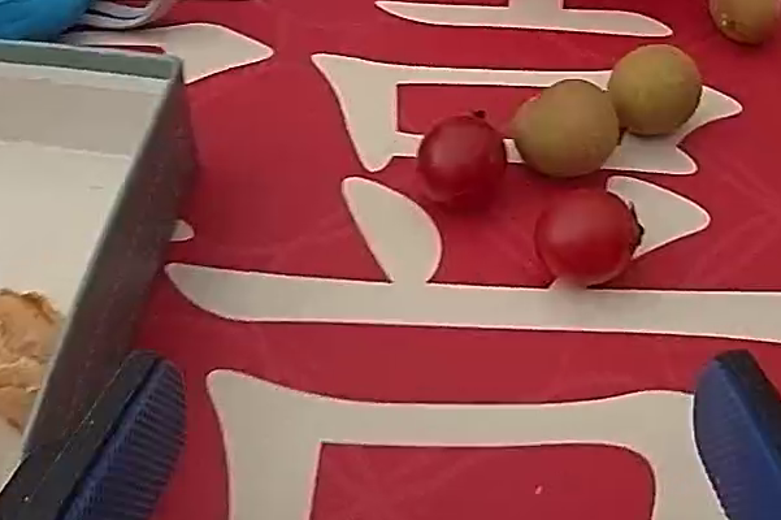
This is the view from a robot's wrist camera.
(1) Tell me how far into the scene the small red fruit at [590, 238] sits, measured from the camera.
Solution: around 180 millimeters
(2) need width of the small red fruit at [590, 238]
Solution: around 24 millimeters
